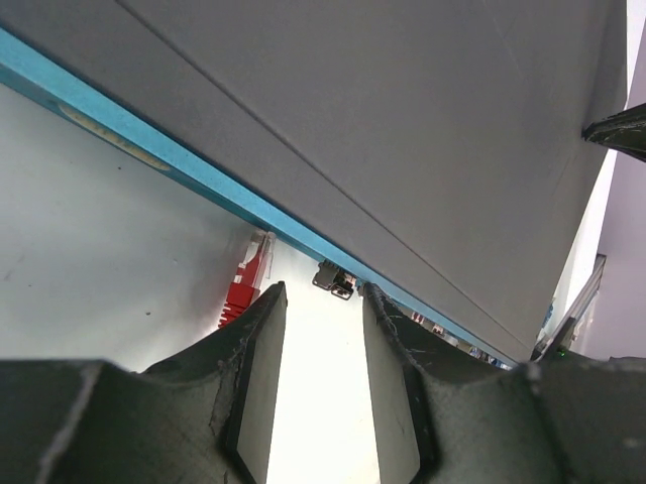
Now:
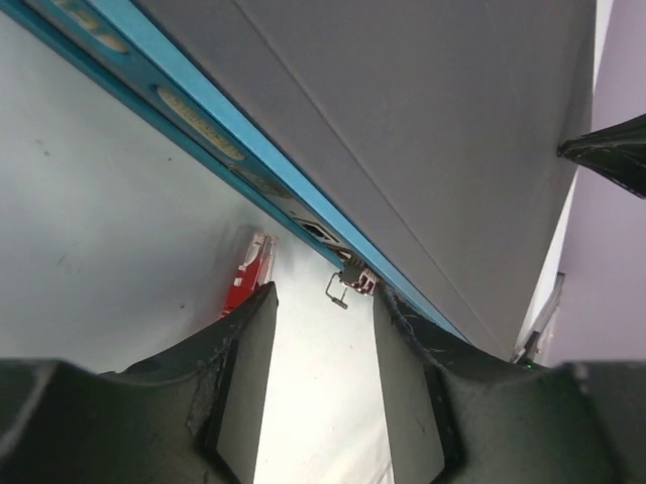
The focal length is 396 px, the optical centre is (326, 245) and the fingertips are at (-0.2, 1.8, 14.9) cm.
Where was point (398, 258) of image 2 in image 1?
[374, 260]
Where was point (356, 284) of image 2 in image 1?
[330, 286]
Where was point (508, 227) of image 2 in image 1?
[519, 215]
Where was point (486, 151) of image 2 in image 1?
[481, 138]
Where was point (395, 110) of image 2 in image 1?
[353, 103]
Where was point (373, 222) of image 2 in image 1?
[338, 224]
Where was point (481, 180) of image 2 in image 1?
[478, 169]
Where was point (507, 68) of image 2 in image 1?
[504, 44]
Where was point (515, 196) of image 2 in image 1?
[525, 181]
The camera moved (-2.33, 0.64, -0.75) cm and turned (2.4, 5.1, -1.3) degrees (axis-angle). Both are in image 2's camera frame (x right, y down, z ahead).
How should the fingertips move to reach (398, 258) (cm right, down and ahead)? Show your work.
Same point in image 1: (374, 260)
Lens distortion: small
Without the rotation = (374, 260) rotated by (-2.4, -5.1, 1.3) degrees = (338, 277)
Parallax in x = 338 − 398 = -60 px
Pixels from centre = 338 − 326 = 12 px
Depth = (focal length × move right − pixels from centre × move ahead) ÷ parallax = (396 × (-2.33) − 12 × (-0.75)) ÷ (-60) = (-922.68 − (-9)) ÷ (-60) = -913.68 ÷ (-60) = 15.2 cm
Right of the camera = (x − centre x) × depth ÷ focal length = (398 − 326) × 15.2 ÷ 396 = 2.8 cm
Down from the camera = (y − centre y) × depth ÷ focal length = (258 − 245) × 15.2 ÷ 396 = 0.5 cm
From the fingertips = (right, down, depth) − fingertips = (2.8, 0.5, 15.2) − (-0.2, 1.8, 14.9) = (3.0, -1.3, 0.3) cm
Between the fingers? maybe
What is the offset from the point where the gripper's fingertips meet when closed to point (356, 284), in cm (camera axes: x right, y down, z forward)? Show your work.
Same point in image 1: (330, 286)
Lens distortion: small
Without the rotation = (330, 286) rotated by (-2.4, -5.1, 1.3) degrees = (293, 303)
Parallax in x = 293 − 356 = -63 px
Pixels from centre = 293 − 326 = -33 px
Depth = (focal length × move right − pixels from centre × move ahead) ÷ parallax = (396 × (-2.33) − (-33) × (-0.75)) ÷ (-63) = (-922.68 − 24.75) ÷ (-63) = -947.43 ÷ (-63) = 15.0 cm
Right of the camera = (x − centre x) × depth ÷ focal length = (356 − 326) × 15.0 ÷ 396 = 1.1 cm
Down from the camera = (y − centre y) × depth ÷ focal length = (284 − 245) × 15.0 ÷ 396 = 1.5 cm
From the fingertips = (right, down, depth) − fingertips = (1.1, 1.5, 15.0) − (-0.2, 1.8, 14.9) = (1.3, -0.3, 0.1) cm
Between the fingers? yes
